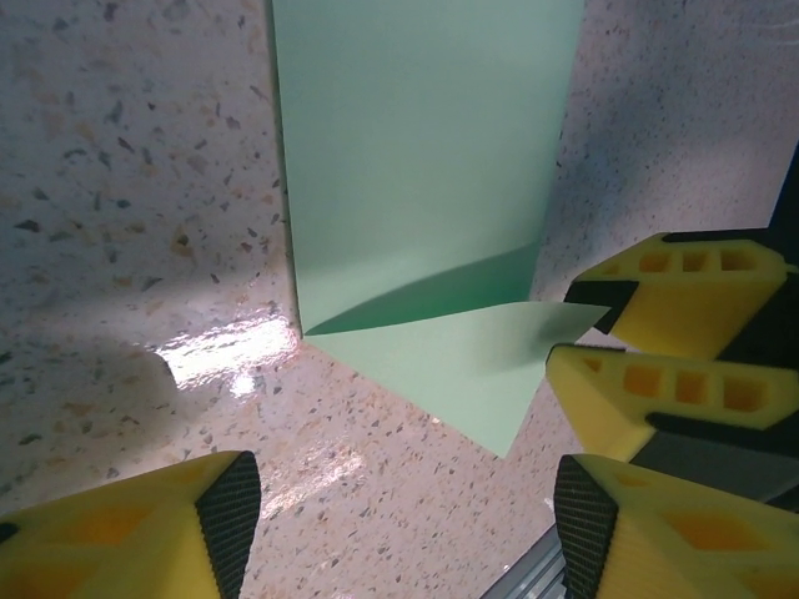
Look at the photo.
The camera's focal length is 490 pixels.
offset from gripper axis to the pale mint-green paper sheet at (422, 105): Right 3 mm, up 61 mm.
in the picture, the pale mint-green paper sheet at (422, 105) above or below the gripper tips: Above.
